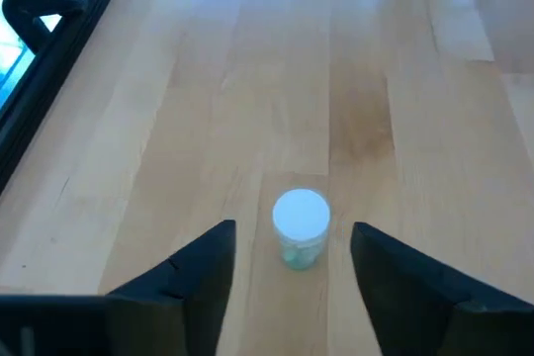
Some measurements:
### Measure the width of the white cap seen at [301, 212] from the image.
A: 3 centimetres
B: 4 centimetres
A

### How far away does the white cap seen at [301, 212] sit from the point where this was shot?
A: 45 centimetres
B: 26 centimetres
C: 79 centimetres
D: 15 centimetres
D

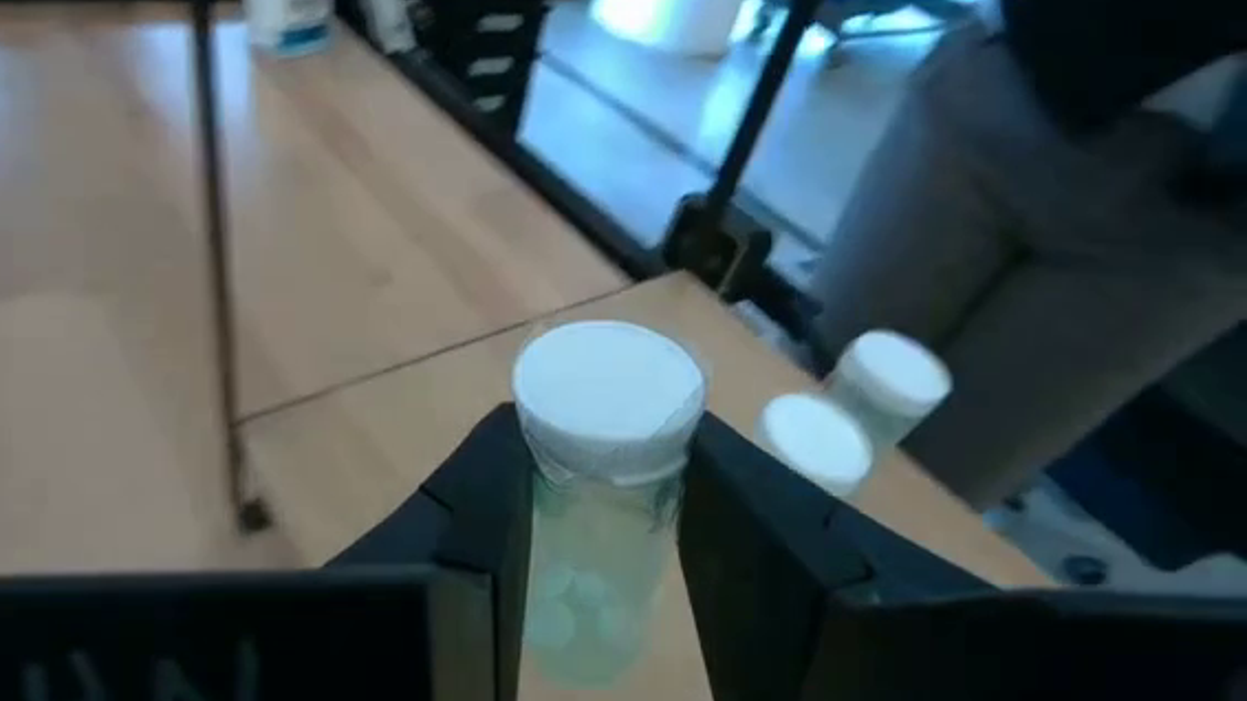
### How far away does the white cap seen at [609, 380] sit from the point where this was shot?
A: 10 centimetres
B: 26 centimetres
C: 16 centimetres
A

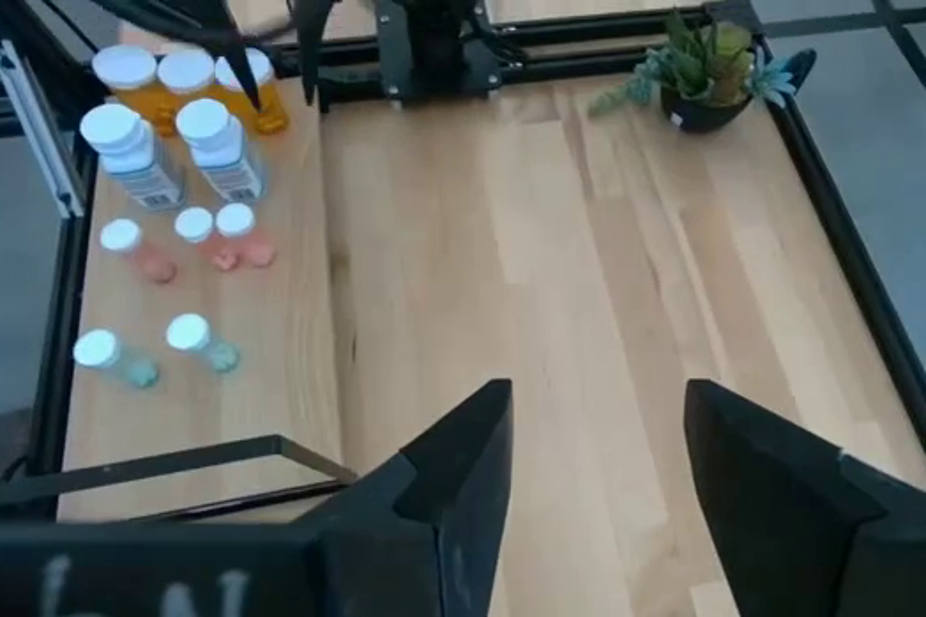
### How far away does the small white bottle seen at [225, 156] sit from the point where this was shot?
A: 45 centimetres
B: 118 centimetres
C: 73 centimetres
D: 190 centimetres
A

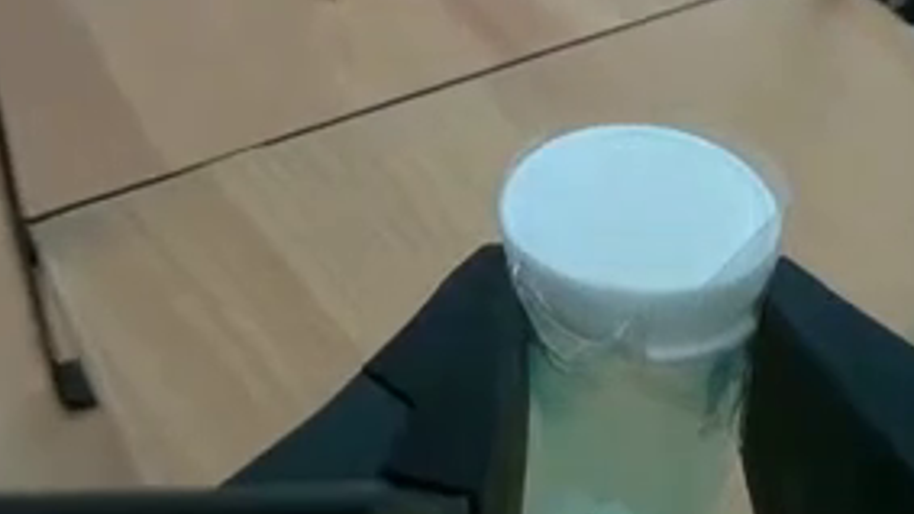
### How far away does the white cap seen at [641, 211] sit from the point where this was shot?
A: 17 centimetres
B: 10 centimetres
B

